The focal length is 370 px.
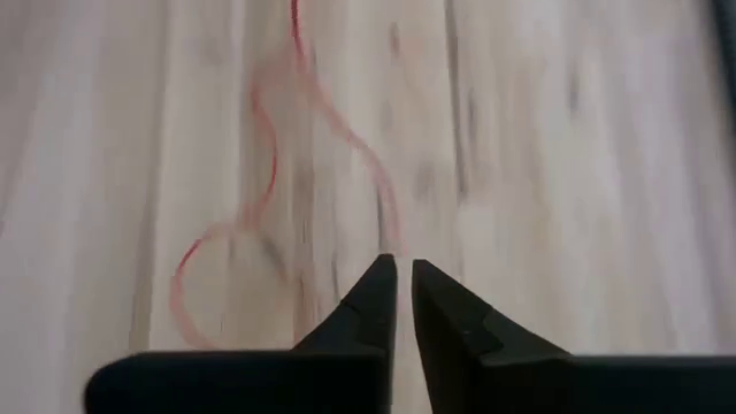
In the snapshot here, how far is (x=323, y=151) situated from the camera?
0.917 feet

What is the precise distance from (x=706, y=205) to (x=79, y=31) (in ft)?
1.914

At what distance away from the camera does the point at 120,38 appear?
250 millimetres

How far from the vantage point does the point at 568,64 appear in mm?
368

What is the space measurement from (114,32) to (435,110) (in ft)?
0.787

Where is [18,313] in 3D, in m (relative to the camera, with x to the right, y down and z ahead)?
(-0.200, 0.059, 0.210)

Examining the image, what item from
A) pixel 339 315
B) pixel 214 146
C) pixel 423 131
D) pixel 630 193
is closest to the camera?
pixel 339 315

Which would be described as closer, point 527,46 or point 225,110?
point 225,110

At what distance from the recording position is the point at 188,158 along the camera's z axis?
0.821ft

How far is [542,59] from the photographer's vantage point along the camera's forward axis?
0.359 metres

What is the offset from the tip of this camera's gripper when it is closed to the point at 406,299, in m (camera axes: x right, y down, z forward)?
(0.017, 0.050, 0.170)

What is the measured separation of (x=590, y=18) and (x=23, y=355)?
1.782 feet

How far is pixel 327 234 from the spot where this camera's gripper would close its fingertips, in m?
0.166

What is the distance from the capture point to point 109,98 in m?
0.242

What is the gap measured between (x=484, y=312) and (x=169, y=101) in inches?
10.16

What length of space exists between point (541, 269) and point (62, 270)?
34.5cm

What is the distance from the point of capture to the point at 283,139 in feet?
0.891

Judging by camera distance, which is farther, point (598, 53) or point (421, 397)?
point (598, 53)

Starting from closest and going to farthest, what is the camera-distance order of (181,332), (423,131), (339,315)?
(339,315) < (181,332) < (423,131)

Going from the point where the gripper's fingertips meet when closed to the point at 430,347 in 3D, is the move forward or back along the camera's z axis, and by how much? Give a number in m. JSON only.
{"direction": "back", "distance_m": 0.025}

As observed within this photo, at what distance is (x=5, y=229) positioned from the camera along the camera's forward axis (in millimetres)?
215

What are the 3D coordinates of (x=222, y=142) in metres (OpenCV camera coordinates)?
(-0.103, -0.047, 0.259)

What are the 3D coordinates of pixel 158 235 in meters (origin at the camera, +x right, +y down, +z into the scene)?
(-0.136, 0.017, 0.238)

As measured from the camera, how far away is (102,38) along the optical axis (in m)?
0.247

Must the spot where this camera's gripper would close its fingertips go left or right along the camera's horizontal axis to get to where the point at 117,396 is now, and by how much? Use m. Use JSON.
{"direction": "left", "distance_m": 0.035}

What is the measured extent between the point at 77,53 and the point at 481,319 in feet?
0.980

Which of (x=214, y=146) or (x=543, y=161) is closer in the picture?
(x=214, y=146)
